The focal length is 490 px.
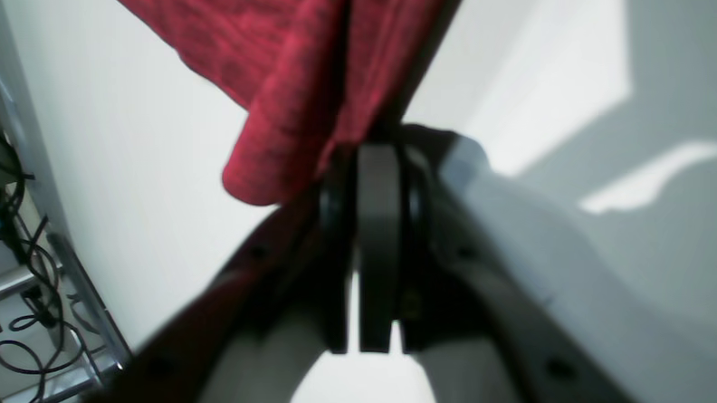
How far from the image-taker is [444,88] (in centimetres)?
10.3

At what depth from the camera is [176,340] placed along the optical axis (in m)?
0.066

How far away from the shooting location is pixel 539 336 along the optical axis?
6.6cm

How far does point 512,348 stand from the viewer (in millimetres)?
64
